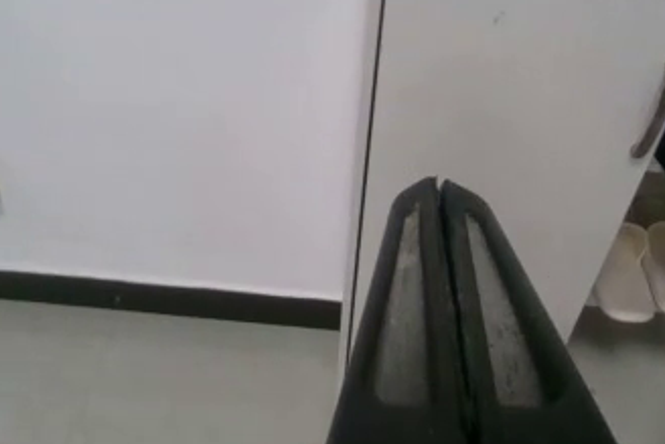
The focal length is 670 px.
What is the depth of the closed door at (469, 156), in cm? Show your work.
Actual size: about 25.0 cm
Edges: (368, 144), (642, 177)
Size in pixels = sqrt((642 - 368)^2 + (177 - 144)^2) = 276 px
Depth = focal length * actual size / size in pixels = 670 * 25.0 / 276 = 60.7 cm
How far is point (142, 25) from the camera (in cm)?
83.0
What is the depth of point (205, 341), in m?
1.18
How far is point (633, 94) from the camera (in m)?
0.54
